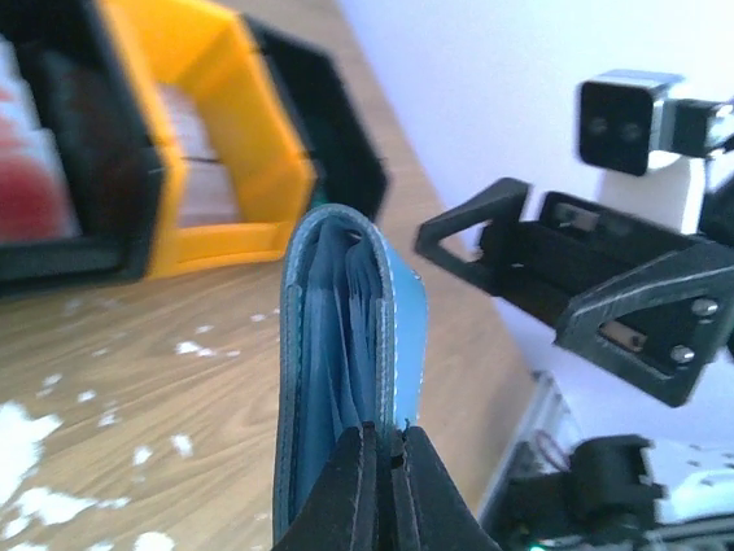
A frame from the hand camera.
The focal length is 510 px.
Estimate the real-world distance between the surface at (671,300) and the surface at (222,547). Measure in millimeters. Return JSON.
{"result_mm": 259}
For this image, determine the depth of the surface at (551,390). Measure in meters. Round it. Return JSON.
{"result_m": 0.79}
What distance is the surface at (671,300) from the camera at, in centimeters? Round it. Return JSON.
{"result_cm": 18}
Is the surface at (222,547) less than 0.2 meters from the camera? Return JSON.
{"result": false}
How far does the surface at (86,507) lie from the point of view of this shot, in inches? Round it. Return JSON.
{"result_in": 9}
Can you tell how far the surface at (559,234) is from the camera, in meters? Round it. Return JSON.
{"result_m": 0.26}
